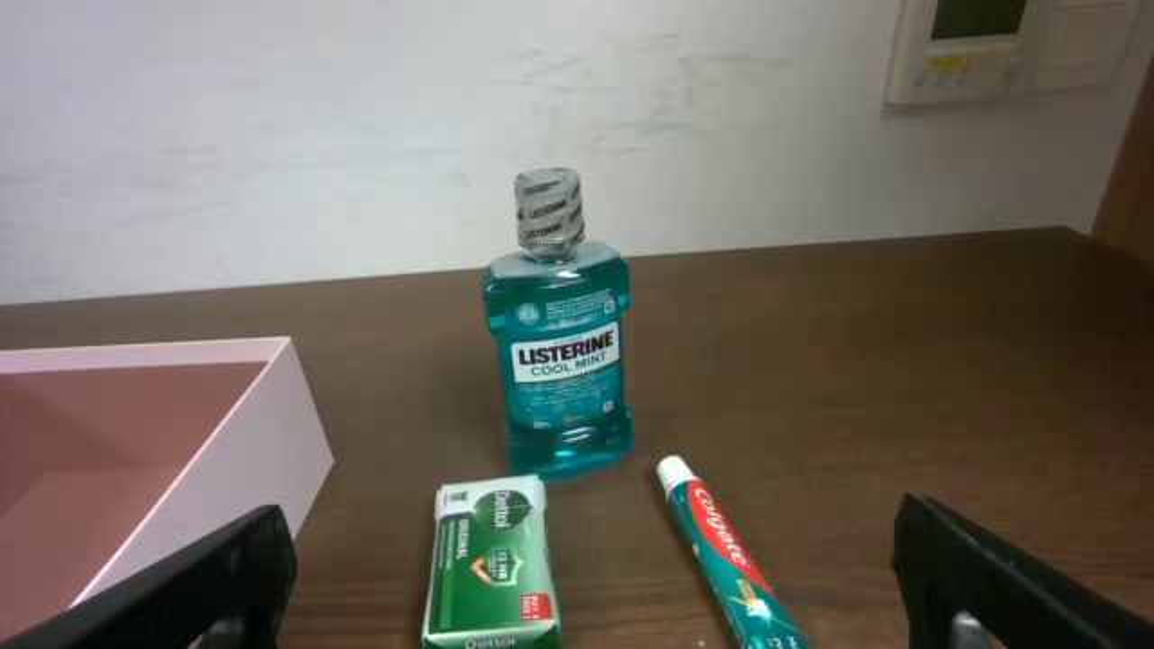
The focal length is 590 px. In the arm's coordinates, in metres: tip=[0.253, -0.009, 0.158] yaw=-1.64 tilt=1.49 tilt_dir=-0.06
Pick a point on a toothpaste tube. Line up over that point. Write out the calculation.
Toothpaste tube: at (751, 622)
Spot straight below the gripper: below the picture
Offset right in the picture ≈ 0.066 m
Offset up in the picture ≈ 0.089 m
Picture right, in the arm's axes = (cos(yaw), sin(yaw)) = (cos(-1.64), sin(-1.64)) = (-0.069, -0.998)
Picture up, in the arm's axes = (-sin(yaw), cos(yaw)) = (0.998, -0.069)
Move = offset right × picture right + offset up × picture up = 0.066 × (-0.069, -0.998) + 0.089 × (0.998, -0.069) = (0.084, -0.072) m
Goal = tip + move = (0.253, -0.009) + (0.084, -0.072) = (0.337, -0.081) m
Length of the move = √(0.084² + (-0.072)²) = 0.111 m
Lined up to begin with (within 0.02 m)? 0.111 ≥ 0.02, so no
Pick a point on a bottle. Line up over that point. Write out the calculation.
Bottle: at (554, 287)
Spot straight below the gripper: below the picture
Offset right in the picture ≈ -0.013 m
Offset up in the picture ≈ 0.193 m
Picture right, in the arm's axes = (cos(yaw), sin(yaw)) = (cos(-1.64), sin(-1.64)) = (-0.069, -0.998)
Picture up, in the arm's axes = (-sin(yaw), cos(yaw)) = (0.998, -0.069)
Move = offset right × picture right + offset up × picture up = -0.013 × (-0.069, -0.998) + 0.193 × (0.998, -0.069) = (0.194, 0.000) m
Goal = tip + move = (0.253, -0.009) + (0.194, 0.000) = (0.447, -0.009) m
Length of the move = √(0.194² + 0.000²) = 0.194 m
Lined up to begin with (within 0.02 m)? 0.194 ≥ 0.02, so no
